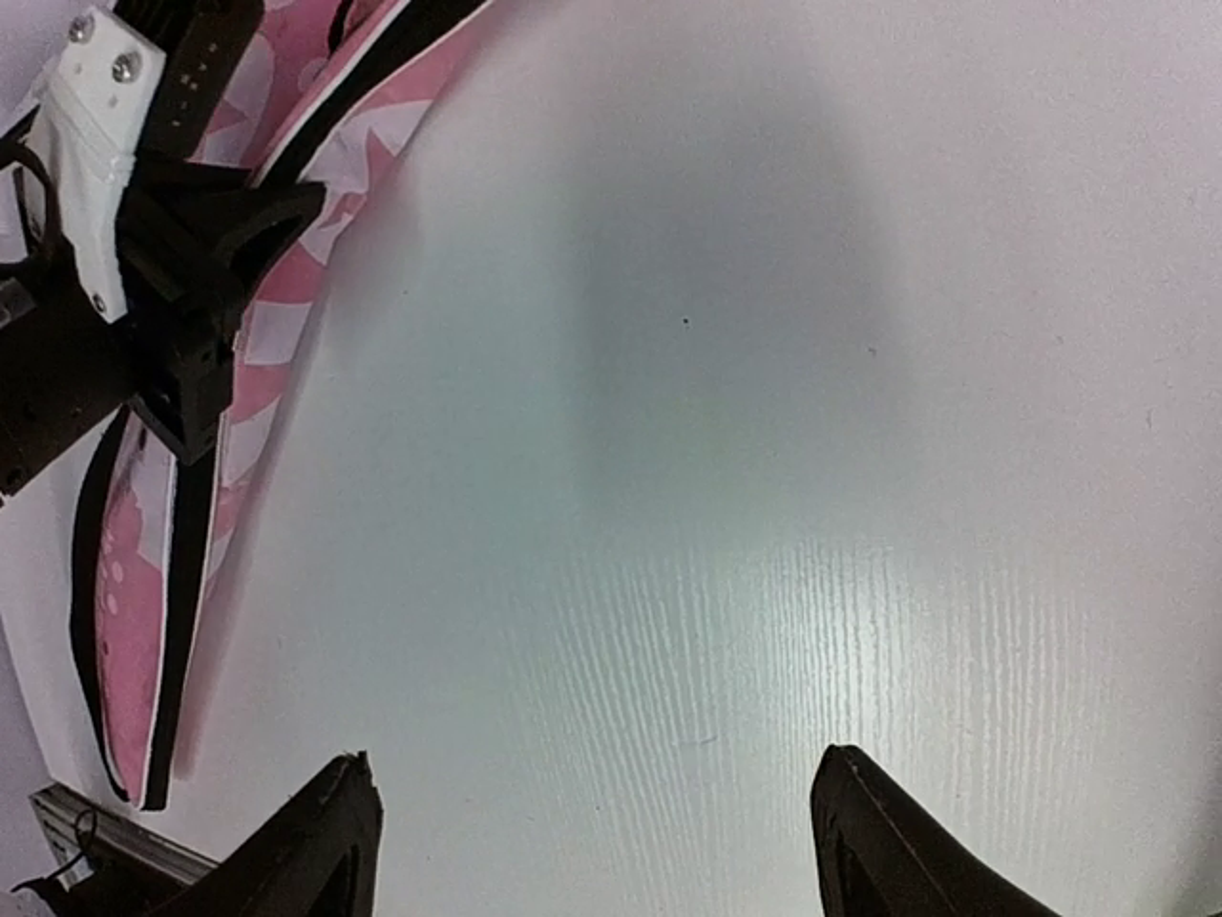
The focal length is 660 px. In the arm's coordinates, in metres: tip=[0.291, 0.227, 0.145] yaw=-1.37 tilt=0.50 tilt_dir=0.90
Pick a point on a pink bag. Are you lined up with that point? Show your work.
Pink bag: at (312, 113)
Spot straight below the gripper: (730, 566)
Error right in the image ≈ -0.119 m
Error up in the image ≈ 0.159 m
Image right, in the arm's axes = (cos(yaw), sin(yaw)) = (cos(-1.37), sin(-1.37)) = (0.199, -0.980)
Image up, in the arm's axes = (-sin(yaw), cos(yaw)) = (0.980, 0.199)
Move = error right * image right + error up * image up = -0.119 * (0.199, -0.980) + 0.159 * (0.980, 0.199) = (0.132, 0.148) m
Goal = tip + move = (0.291, 0.227) + (0.132, 0.148) = (0.423, 0.375) m
Length of the move = sqrt(0.132^2 + 0.148^2) = 0.198 m
Lined up (within 0.02 m)? 0.198 >= 0.02, so no
